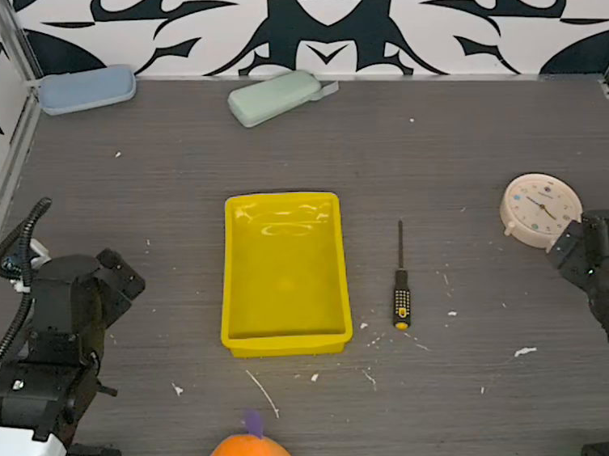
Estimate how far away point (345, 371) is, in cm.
86.8
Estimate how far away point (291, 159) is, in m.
1.113
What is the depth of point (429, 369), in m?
0.870
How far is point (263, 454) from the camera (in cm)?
71.8
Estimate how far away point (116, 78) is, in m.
1.203
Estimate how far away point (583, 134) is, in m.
1.175
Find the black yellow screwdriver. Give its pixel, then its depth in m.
(401, 296), 0.913 m
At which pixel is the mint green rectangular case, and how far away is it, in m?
(252, 106), 1.164 m
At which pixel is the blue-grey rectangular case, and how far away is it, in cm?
(71, 91), 119.0 cm
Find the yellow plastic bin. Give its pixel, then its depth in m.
(285, 293), 0.938 m
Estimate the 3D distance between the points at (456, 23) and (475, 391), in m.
0.665
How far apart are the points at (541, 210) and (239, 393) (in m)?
0.557
